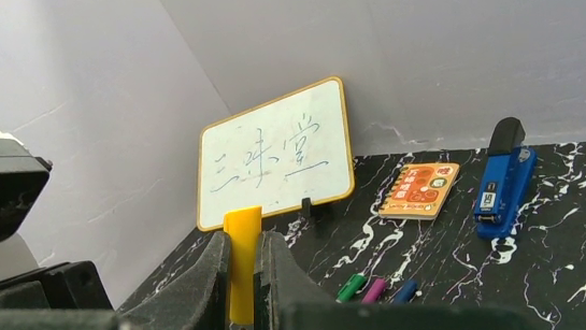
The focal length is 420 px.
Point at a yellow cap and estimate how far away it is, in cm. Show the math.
Position in the image: (241, 223)
Edges: (242, 209), (242, 325)
Size in the image = 325 - 209 = 116 px
Physical size ≈ 4.0 cm
Depth = focal length * physical size / size in the image = 420 * 4.0 / 116 = 14.5 cm
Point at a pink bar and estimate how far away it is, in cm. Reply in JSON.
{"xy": [380, 287], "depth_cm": 46.0}
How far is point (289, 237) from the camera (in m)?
0.644
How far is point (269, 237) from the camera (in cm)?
13.4
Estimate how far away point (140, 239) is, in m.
0.794
